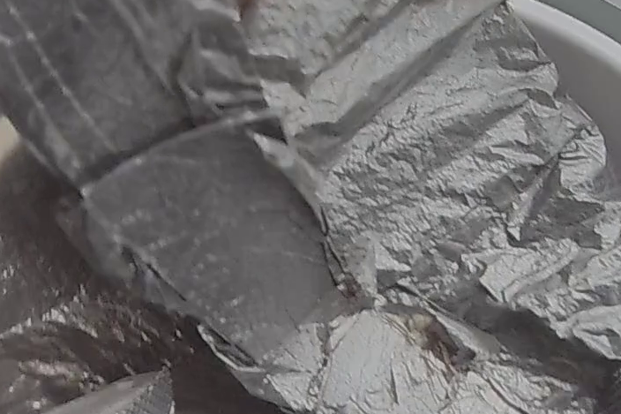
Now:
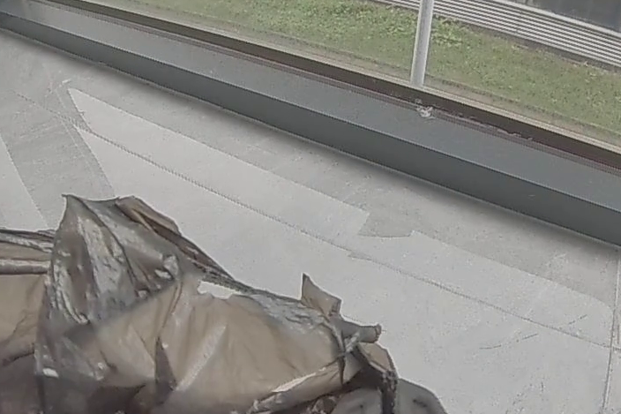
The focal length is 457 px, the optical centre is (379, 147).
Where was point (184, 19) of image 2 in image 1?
out of view
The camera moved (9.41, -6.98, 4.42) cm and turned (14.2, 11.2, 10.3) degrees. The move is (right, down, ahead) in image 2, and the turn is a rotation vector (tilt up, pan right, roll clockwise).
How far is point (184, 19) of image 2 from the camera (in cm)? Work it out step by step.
Same point in image 1: out of view, so can't triangulate
Estimated depth ≈ 64.7 cm
